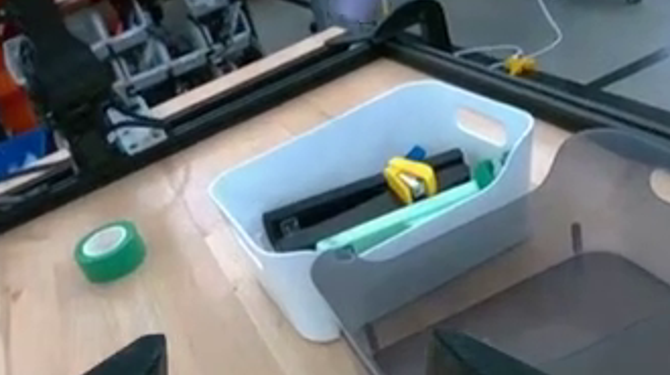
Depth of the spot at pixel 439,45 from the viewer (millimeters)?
about 838mm

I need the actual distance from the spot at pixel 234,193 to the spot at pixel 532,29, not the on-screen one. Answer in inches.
about 115.6in

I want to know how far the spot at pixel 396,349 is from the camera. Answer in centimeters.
about 40.5cm

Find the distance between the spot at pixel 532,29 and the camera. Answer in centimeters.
about 318.4cm

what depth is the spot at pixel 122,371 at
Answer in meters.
about 0.083m

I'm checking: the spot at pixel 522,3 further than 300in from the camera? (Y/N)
N

